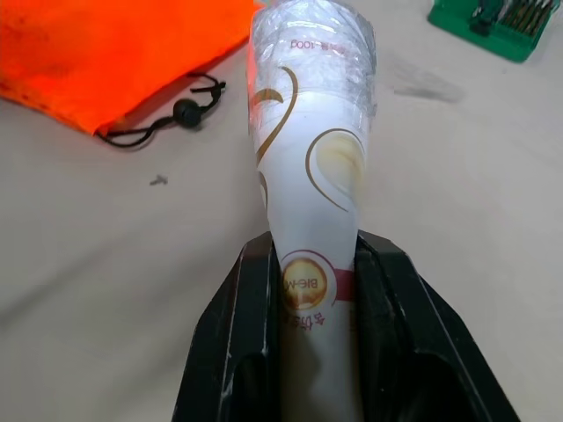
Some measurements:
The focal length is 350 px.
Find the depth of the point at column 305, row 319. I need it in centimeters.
Approx. 6.9 cm
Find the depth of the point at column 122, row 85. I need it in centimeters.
Approx. 19.6 cm
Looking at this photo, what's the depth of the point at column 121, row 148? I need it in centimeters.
Approx. 18.8 cm
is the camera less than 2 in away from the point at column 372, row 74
Nope
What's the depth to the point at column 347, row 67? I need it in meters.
Approx. 0.099 m
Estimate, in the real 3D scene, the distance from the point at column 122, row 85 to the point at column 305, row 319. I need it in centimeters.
Approx. 18.3 cm
